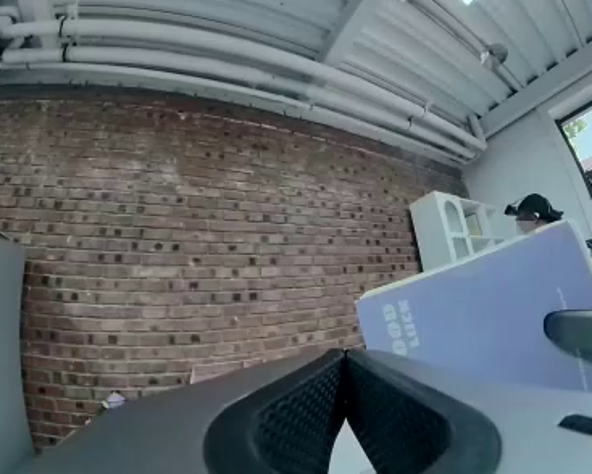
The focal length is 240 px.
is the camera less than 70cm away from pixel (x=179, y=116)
No
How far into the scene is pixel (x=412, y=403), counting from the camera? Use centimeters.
About 5.8cm from the camera.
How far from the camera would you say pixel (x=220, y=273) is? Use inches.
Approximately 46.4in.
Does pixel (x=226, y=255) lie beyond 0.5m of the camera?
Yes
